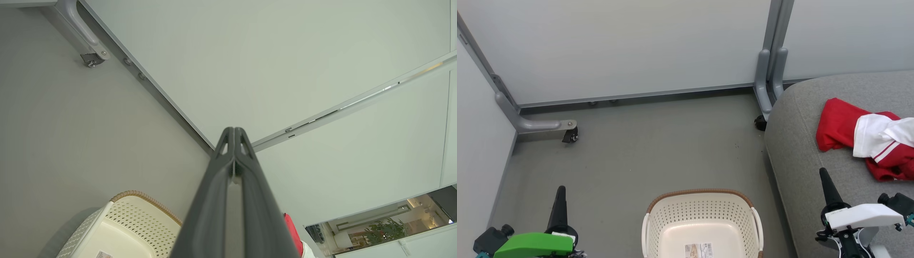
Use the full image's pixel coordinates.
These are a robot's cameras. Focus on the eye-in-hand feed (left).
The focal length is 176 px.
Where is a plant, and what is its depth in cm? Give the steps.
Position in the image: (384, 228)
Opposite edges: (366, 236), (402, 225)
Size in pixels = √((402 - 366)² + (236 - 225)²) = 38 px
True size ≈ 76.9 cm
Distance = focal length × true size / size in pixels = 176 × 76.9 / 38 = 356.2 cm
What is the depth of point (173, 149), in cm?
81.9
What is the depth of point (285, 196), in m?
1.22
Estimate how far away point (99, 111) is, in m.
0.59
